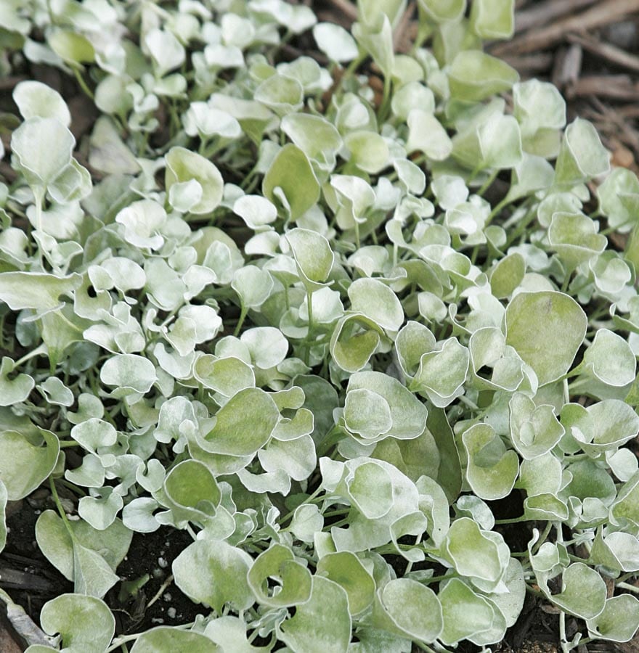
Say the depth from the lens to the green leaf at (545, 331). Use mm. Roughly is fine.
350
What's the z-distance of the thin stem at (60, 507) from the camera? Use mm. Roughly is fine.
331
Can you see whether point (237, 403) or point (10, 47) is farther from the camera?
point (10, 47)
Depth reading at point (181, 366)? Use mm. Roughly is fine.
333
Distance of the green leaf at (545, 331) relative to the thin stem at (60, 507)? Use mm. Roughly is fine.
149
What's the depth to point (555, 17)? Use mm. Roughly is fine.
496
